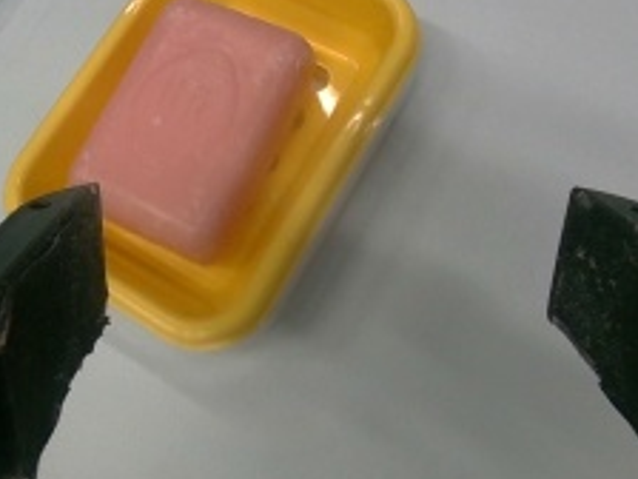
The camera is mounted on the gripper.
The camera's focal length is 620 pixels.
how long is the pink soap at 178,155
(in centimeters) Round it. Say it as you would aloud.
eight centimetres
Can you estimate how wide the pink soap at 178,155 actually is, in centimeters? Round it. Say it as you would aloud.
five centimetres
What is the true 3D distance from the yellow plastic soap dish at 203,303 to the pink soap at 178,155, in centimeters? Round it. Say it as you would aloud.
five centimetres
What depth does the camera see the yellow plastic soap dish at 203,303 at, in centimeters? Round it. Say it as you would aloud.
nineteen centimetres
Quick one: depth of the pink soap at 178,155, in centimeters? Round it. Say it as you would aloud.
eighteen centimetres
